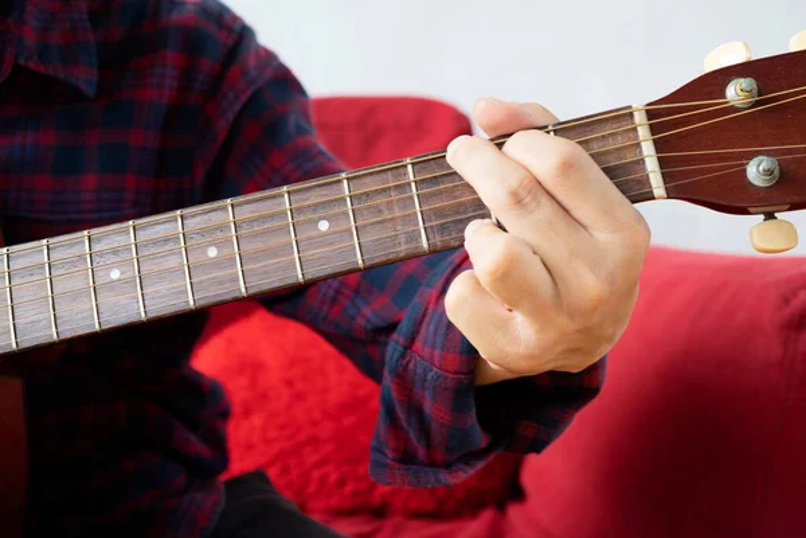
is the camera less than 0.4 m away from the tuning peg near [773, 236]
no
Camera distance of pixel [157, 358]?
0.731 m
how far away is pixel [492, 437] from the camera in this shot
0.654 m
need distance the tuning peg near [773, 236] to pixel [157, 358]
0.386 m
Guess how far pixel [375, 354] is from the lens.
0.709 m
